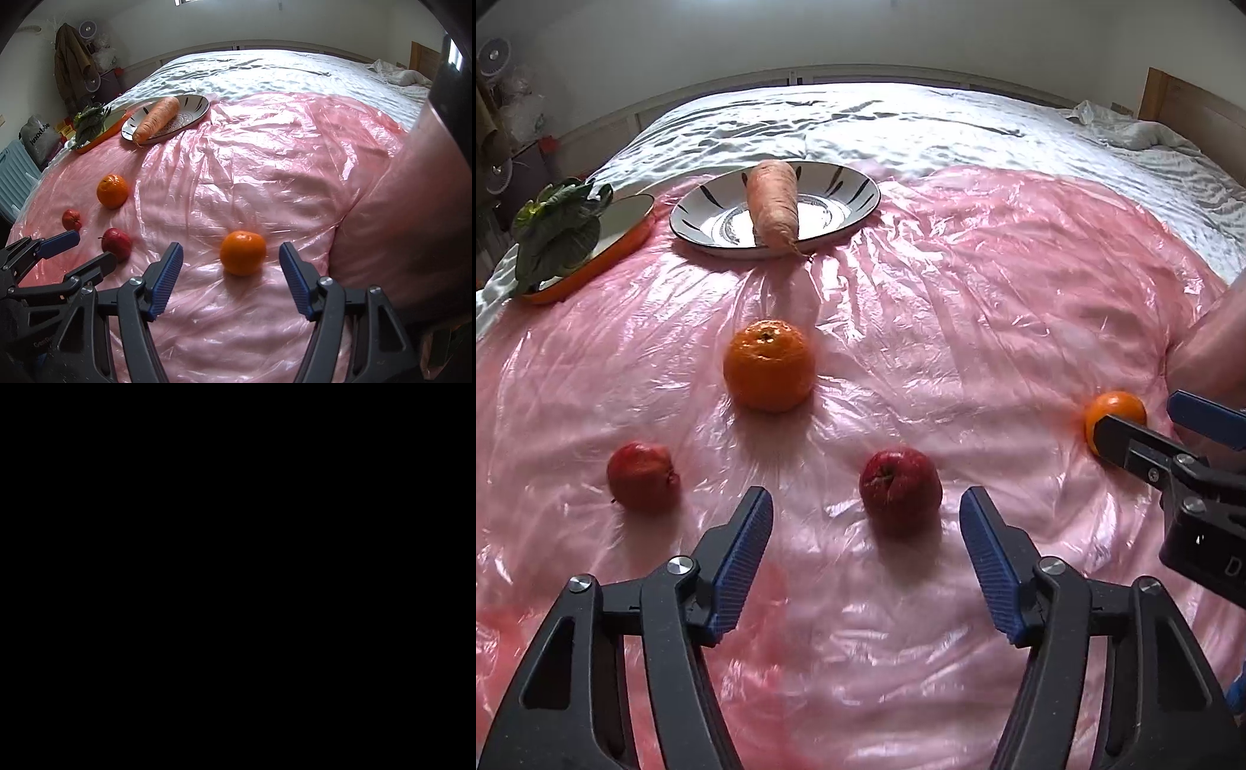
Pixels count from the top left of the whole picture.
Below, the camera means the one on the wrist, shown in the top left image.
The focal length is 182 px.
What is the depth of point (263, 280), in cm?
13.5
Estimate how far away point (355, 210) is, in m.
0.136
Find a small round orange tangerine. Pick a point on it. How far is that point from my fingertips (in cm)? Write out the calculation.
Where the fingertips would meet: pixel (232, 247), depth ≈ 12.9 cm
Small round orange tangerine: pixel (243, 252), depth ≈ 13.2 cm
Forward = object depth − fingertip depth = 13.2 − 12.9 = 0.3 cm
Right of the fingertips ≈ 0.8 cm
Down from the fingertips ≈ 0.5 cm
Total distance = √(forward² + right² + down²) = √(0.3² + 0.8² + 0.5²) = 1.0 cm
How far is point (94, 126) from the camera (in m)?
0.328
